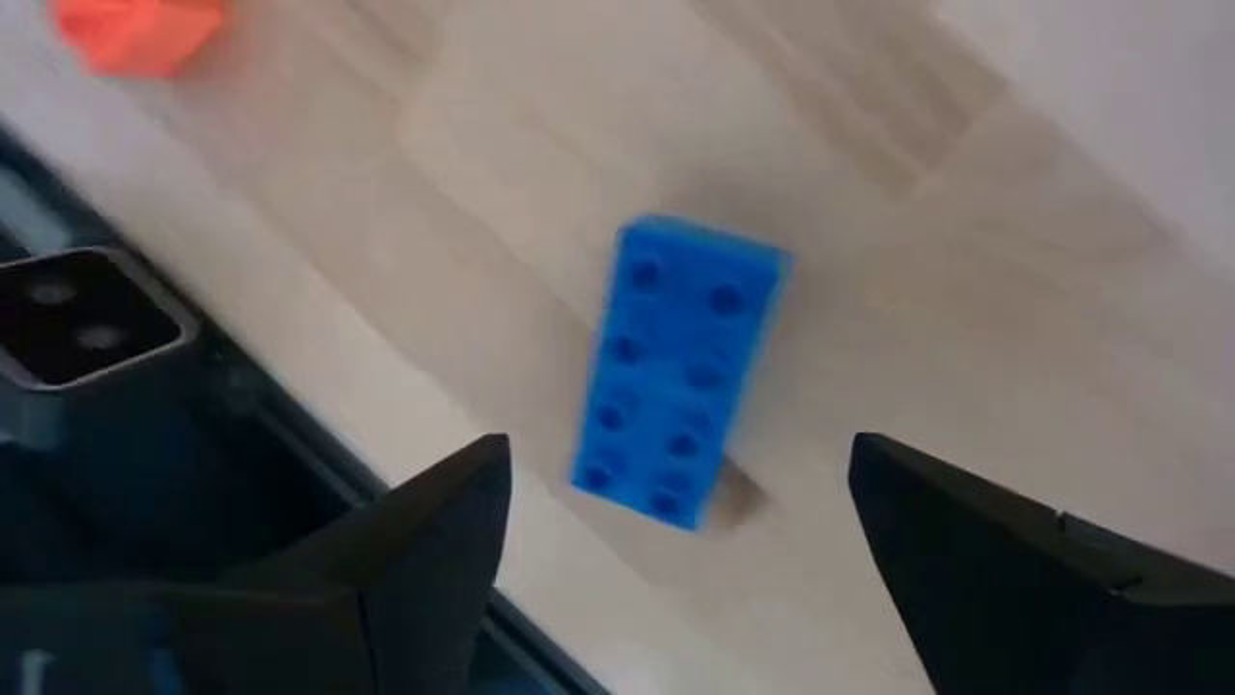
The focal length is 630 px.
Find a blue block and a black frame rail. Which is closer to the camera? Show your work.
Blue block: at (674, 371), depth ≈ 12.7 cm
Black frame rail: at (259, 398), depth ≈ 20.7 cm
Comparison: 12.7 < 20.7
Answer: blue block
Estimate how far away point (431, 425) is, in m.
0.18
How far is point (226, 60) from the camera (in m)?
0.16
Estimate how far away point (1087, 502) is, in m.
0.13
